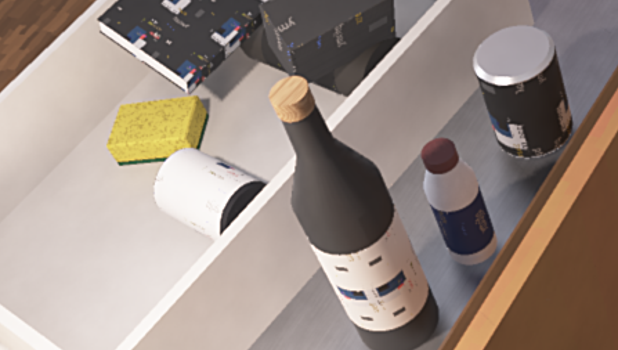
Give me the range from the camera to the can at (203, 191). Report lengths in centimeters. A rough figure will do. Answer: Roughly 118 cm.
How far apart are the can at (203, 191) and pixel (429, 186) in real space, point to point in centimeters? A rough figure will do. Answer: The distance is about 24 cm.
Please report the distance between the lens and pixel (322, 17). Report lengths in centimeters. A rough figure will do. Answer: I'd say 117 cm.
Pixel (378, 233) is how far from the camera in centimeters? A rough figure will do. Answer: Estimated at 96 cm.
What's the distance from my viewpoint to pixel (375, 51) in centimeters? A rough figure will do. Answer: About 123 cm.
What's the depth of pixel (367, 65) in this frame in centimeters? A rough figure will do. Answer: Somewhere near 122 cm.
